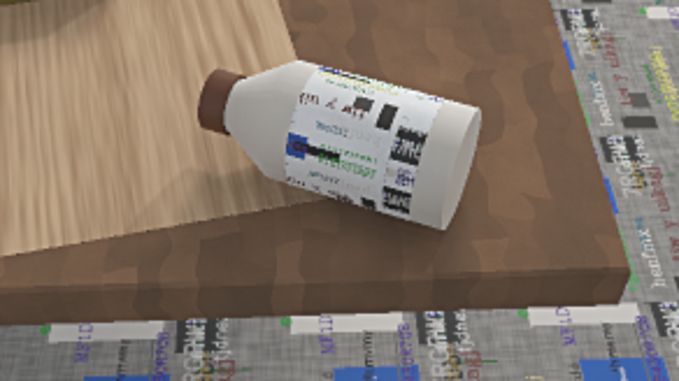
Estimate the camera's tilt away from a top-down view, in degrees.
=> about 42 deg
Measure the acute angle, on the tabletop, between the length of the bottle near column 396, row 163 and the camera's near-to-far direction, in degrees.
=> about 69 deg
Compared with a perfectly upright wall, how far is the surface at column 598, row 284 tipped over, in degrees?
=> about 1 deg
